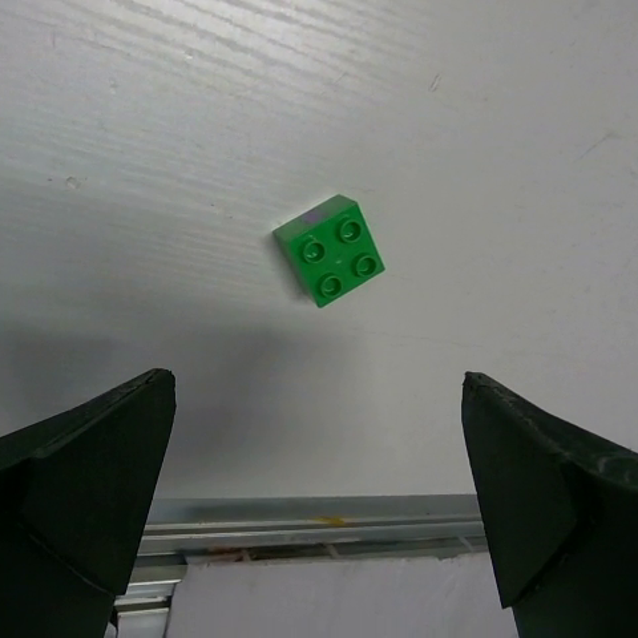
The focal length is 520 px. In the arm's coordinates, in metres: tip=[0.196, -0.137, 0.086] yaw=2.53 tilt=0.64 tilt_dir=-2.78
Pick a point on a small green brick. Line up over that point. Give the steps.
Small green brick: at (327, 245)
Spot straight below the gripper: (250, 302)
Error right in the image ≈ 0.027 m
Error up in the image ≈ 0.026 m
Image right, in the arm's axes = (cos(yaw), sin(yaw)) = (cos(2.53), sin(2.53)) = (-0.819, 0.574)
Image up, in the arm's axes = (-sin(yaw), cos(yaw)) = (-0.574, -0.819)
Move = error right × image right + error up × image up = 0.027 × (-0.819, 0.574) + 0.026 × (-0.574, -0.819) = (-0.037, -0.006) m
New position = tip + move = (0.196, -0.137) + (-0.037, -0.006) = (0.159, -0.143) m
Length of the move = √((-0.037)² + (-0.006)²) = 0.037 m
Lined up before the move (within 0.02 m)? 0.037 ≥ 0.02, so no
